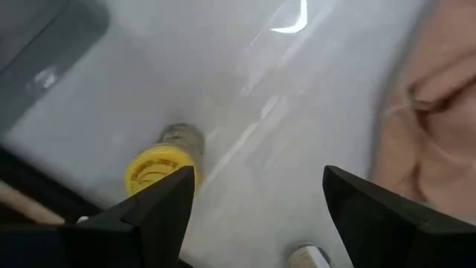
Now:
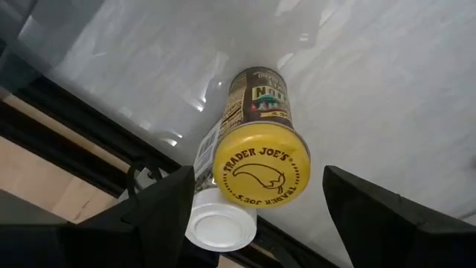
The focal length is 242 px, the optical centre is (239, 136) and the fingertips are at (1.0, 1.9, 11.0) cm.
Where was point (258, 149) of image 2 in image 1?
[155, 160]
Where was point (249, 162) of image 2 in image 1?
[148, 171]
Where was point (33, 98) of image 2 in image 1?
out of view
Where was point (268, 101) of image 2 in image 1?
[174, 137]
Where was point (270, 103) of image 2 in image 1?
[175, 138]
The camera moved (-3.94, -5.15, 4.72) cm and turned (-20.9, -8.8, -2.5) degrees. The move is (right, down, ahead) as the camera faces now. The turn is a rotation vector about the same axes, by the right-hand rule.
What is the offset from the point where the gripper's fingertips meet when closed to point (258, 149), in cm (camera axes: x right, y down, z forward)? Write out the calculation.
Same point in image 1: (155, 160)
Lens distortion: small
Without the rotation = (155, 160) rotated by (20.9, 8.8, 2.5) degrees = (194, 68)
Disparity in y = 68 - 149 = -81 px
Pixels from centre = 68 - 136 = -68 px
Depth = (focal length * move down - pixels from centre * move ahead) / disparity = (242 * (-5.15) - (-68) * 4.72) / (-81) = (-1246.3 - (-320.96)) / (-81) = -925.34 / (-81) = 11.4 cm
Right of the camera = (x - centre x) * depth / focal length = (258 - 239) * 11.4 / 242 = 0.9 cm
Down from the camera = (y - centre y) * depth / focal length = (149 - 136) * 11.4 / 242 = 0.6 cm
Offset = (right, down, depth) - fingertips = (0.9, 0.6, 11.4) - (1.0, 1.9, 11.0) = (-0.1, -1.3, 0.4) cm
Would the fingertips close on that exact spot? maybe
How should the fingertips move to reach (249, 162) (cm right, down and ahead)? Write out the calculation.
Same point in image 1: (148, 171)
Lens distortion: small
Without the rotation = (148, 171) rotated by (20.9, 8.8, 2.5) degrees = (188, 79)
Disparity in y = 79 - 162 = -83 px
Pixels from centre = 79 - 136 = -57 px
Depth = (focal length * move down - pixels from centre * move ahead) / disparity = (242 * (-5.15) - (-57) * 4.72) / (-83) = (-1246.3 - (-269.04)) / (-83) = -977.26 / (-83) = 11.8 cm
Right of the camera = (x - centre x) * depth / focal length = (249 - 239) * 11.8 / 242 = 0.5 cm
Down from the camera = (y - centre y) * depth / focal length = (162 - 136) * 11.8 / 242 = 1.3 cm
Offset = (right, down, depth) - fingertips = (0.5, 1.3, 11.8) - (1.0, 1.9, 11.0) = (-0.5, -0.6, 0.8) cm
Would the fingertips close on that exact spot? maybe
